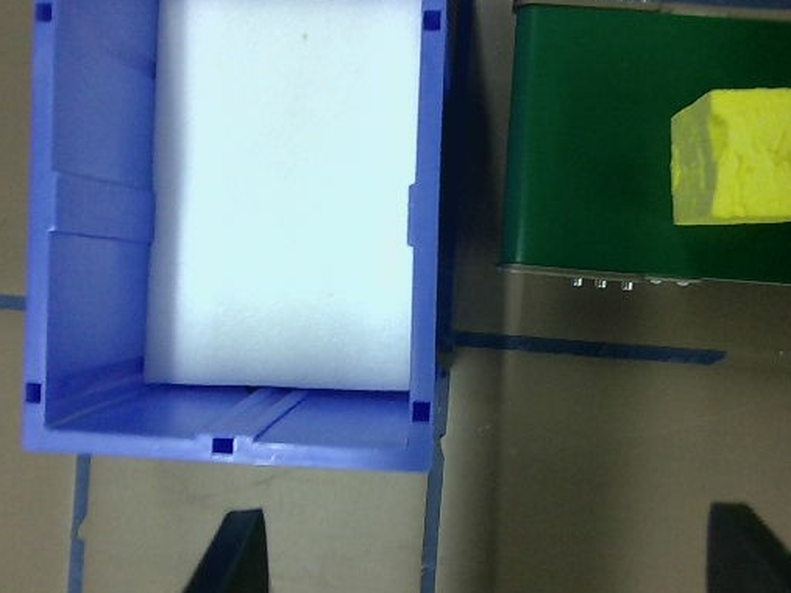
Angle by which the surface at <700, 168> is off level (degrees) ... 89
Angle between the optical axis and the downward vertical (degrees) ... 6
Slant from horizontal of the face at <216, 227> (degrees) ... 1
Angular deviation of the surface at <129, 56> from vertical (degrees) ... 3
